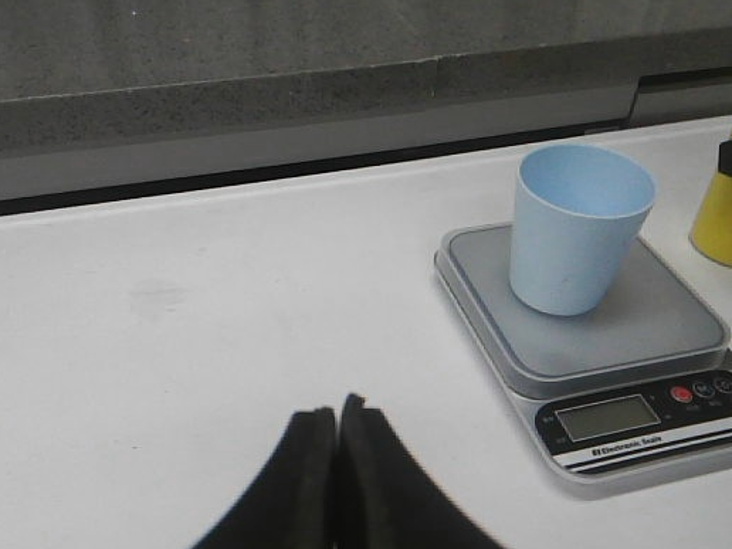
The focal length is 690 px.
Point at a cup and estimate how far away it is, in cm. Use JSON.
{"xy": [585, 197], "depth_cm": 42.7}
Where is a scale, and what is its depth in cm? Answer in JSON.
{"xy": [633, 386], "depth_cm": 40.8}
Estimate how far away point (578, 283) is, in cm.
40.3
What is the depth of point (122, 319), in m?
0.472
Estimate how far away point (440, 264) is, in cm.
48.9
